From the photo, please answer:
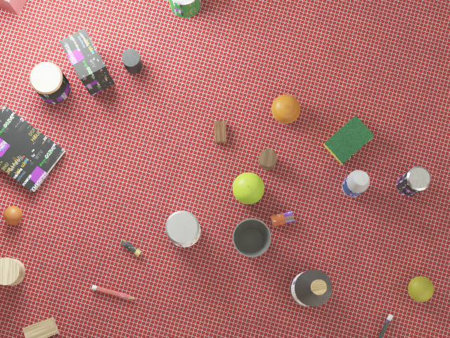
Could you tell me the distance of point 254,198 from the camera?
2136 millimetres

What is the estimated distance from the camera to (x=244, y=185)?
2.130 metres

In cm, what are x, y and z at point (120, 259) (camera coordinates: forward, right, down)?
(217.3, -23.7, 20.5)

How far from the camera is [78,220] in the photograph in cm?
218.6

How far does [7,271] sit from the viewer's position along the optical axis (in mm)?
2107

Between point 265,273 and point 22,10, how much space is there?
0.837 m

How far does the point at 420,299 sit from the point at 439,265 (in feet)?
0.340

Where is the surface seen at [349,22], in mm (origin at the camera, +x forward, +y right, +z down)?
(2247, 293, -342)

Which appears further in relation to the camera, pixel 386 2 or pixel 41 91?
pixel 386 2

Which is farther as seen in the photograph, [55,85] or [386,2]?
[386,2]

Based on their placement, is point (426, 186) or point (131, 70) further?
point (131, 70)

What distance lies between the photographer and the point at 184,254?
2.174m

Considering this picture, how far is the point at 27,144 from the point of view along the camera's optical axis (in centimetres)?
218.3

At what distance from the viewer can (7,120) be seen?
2.191 metres

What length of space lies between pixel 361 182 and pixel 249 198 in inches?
10.10

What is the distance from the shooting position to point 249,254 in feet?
6.927

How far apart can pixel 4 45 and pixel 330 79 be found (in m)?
0.767
